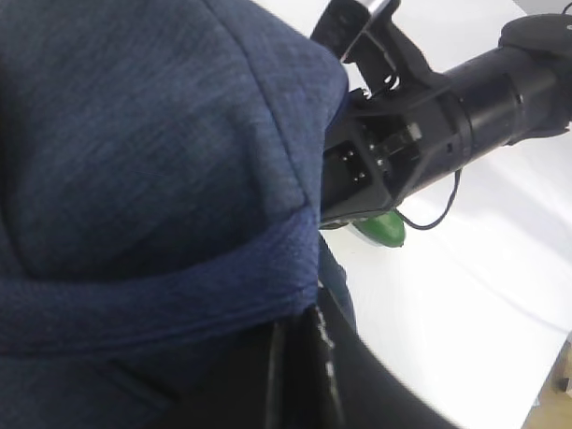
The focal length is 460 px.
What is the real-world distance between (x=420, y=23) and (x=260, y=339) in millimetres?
574

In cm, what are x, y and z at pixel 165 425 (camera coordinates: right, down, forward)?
(-1.6, 2.9, 6.4)

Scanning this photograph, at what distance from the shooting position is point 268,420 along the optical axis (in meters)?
0.07

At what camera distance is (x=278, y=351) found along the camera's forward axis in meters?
0.09

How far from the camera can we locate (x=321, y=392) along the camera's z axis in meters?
0.07

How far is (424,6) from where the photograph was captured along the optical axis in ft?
1.95

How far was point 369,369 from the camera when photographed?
3.15 inches

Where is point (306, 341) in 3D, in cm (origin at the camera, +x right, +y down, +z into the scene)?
(0.4, 2.5, 9.1)

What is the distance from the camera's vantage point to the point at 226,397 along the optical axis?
0.07 m

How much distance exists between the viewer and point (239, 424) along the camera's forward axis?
0.06 m

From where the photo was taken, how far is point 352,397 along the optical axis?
7.1 centimetres

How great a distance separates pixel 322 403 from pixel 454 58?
21.94 inches

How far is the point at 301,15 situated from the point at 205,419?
0.50 m

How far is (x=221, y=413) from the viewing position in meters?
0.07

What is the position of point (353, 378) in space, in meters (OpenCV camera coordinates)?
(0.011, 0.027, 0.077)

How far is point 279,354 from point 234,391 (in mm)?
15
